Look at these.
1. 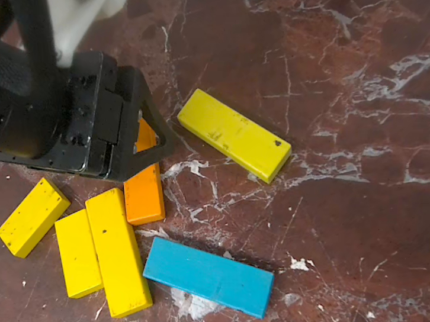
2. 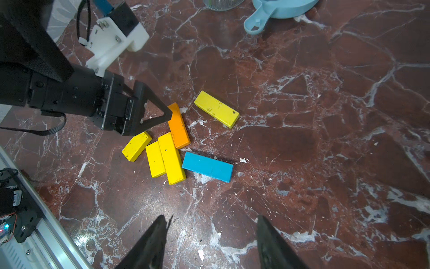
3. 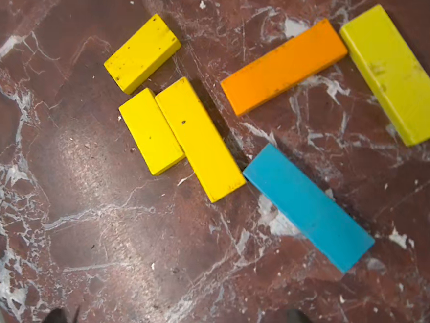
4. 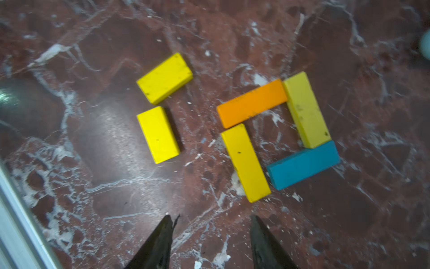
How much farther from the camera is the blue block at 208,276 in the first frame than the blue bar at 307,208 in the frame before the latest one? 0.053 metres.
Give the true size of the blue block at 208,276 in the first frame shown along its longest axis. 0.090 metres.
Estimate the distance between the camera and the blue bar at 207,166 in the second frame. 0.267 metres.
